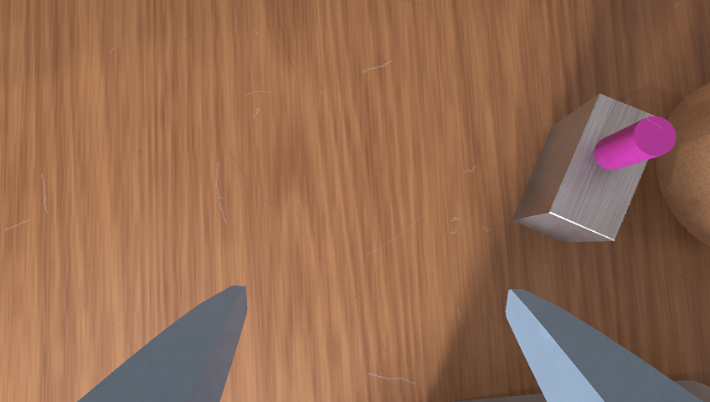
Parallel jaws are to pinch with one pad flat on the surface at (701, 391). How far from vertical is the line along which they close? approximately 90 deg
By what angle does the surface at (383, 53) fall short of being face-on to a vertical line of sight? approximately 0 deg
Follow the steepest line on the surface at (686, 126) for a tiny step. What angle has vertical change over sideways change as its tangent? approximately 89 deg
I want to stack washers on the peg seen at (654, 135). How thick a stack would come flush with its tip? approximately 3.4 centimeters
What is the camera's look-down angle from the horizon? approximately 83 deg
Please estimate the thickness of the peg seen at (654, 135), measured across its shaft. approximately 1.6 centimeters
